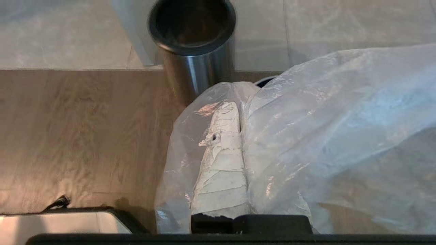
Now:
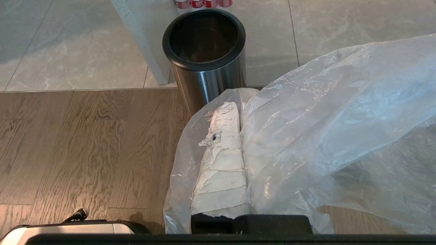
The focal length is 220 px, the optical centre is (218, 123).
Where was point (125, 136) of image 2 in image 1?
[109, 120]
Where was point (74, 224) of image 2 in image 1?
[56, 212]
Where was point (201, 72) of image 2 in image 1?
[189, 56]
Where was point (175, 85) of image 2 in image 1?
[161, 68]
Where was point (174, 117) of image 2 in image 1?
[160, 101]
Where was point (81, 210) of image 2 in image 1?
[63, 197]
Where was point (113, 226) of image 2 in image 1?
[97, 214]
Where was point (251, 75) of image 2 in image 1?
[241, 59]
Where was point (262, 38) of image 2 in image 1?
[252, 21]
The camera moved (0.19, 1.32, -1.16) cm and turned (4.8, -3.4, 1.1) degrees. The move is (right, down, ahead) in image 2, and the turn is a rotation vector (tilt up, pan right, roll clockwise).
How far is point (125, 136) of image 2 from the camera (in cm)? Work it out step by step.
In image 1: (109, 120)
Lens distortion: small
With the camera's turn undone = (109, 120) rotated by (-4.8, 3.4, -1.1) degrees = (125, 140)
Disparity in y = 140 − 136 = 4 px, too small to triangulate
Depth ≈ 80.0 cm
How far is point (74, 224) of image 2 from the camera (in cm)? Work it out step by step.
In image 1: (56, 212)
Lens distortion: small
With the camera's turn undone = (56, 212) rotated by (-4.8, 3.4, -1.1) degrees = (72, 233)
Disparity in y = 233 − 224 = 9 px, too small to triangulate
Depth ≈ 45.3 cm
